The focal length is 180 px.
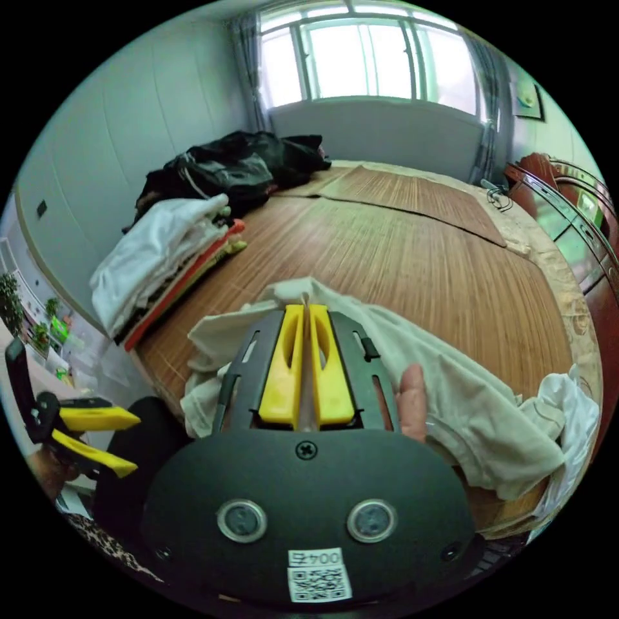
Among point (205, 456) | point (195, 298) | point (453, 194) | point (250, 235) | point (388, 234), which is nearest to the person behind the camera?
point (205, 456)

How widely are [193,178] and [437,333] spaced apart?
945 mm

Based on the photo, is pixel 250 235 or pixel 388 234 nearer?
pixel 388 234

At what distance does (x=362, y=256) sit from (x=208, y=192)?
623 millimetres

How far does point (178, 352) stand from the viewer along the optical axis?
0.907 feet

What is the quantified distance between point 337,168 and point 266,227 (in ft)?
2.647

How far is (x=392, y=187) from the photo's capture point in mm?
634

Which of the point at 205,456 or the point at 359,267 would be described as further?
the point at 359,267

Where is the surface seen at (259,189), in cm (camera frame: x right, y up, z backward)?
(-20.1, 48.6, -59.4)

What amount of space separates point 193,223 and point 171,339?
0.245 metres

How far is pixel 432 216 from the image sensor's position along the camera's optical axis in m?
0.463

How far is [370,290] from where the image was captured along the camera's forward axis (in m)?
0.314

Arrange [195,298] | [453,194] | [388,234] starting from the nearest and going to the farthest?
[195,298] < [388,234] < [453,194]

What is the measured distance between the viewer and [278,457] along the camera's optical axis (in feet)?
0.139

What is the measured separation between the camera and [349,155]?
1.417 meters

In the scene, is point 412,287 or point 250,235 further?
point 250,235

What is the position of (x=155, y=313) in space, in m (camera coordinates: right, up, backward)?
(-0.339, 0.001, -0.307)

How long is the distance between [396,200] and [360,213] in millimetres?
197

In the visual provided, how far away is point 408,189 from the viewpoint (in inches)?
24.49

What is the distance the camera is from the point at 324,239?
424 mm

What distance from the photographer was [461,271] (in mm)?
320

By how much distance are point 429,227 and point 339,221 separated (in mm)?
269

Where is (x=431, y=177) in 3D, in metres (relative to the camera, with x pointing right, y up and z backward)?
(0.752, 0.843, -0.777)
